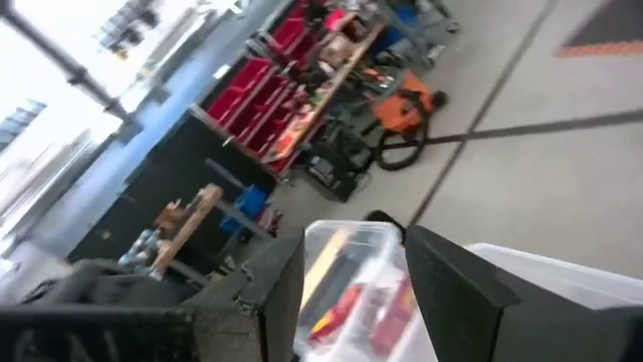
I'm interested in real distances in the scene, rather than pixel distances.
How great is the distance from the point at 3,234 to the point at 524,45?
18.354 feet

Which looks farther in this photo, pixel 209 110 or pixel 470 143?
pixel 209 110

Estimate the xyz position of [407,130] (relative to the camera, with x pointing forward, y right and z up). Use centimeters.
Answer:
(272.9, 71.1, 44.4)

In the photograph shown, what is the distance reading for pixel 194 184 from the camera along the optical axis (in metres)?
4.242

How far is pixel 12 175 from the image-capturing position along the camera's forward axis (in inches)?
141.07

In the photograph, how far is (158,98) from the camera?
4178mm

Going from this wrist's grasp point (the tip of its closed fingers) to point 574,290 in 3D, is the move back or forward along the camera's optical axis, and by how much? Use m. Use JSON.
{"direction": "forward", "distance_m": 0.115}

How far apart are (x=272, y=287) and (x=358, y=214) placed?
8.464 feet

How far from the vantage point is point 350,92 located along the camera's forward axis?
12.025 feet

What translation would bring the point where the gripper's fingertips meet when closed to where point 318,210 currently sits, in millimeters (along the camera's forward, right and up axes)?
(3199, -47, -259)

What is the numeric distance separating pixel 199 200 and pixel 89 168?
2350mm

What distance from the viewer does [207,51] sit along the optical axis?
4.308 metres

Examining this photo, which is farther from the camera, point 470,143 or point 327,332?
point 470,143

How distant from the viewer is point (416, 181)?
2270 millimetres

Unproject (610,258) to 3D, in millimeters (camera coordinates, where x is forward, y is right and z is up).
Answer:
(1076, 961, -252)

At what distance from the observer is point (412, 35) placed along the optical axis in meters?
3.313

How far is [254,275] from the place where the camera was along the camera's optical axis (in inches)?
2.75

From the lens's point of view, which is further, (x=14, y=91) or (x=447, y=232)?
(x=14, y=91)

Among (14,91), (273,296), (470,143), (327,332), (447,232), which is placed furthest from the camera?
(14,91)

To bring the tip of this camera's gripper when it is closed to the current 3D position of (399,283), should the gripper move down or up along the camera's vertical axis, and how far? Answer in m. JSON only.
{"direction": "down", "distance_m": 0.099}

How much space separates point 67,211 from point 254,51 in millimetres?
3105

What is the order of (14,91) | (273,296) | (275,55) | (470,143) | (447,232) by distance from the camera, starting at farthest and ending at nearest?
(275,55)
(14,91)
(470,143)
(447,232)
(273,296)

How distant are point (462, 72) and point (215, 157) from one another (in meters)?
3.090

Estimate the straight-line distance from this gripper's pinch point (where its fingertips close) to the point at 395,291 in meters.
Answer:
0.301

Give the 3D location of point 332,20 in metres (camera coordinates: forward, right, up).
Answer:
(3.739, 0.110, 1.875)

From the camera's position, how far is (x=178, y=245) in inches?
96.88

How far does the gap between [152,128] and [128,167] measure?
58.9cm
